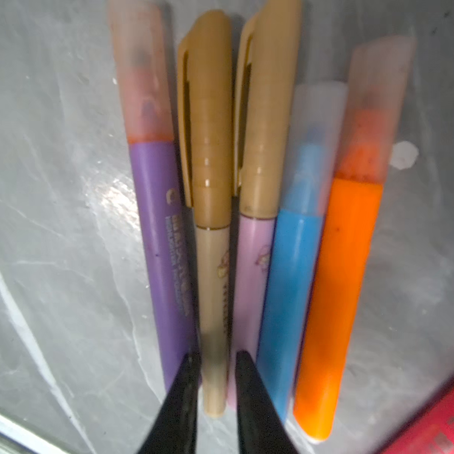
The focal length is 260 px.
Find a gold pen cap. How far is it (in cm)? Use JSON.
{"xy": [204, 49], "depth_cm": 7.3}
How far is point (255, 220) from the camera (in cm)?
8.3
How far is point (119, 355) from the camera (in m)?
0.115
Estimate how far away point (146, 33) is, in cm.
7.7
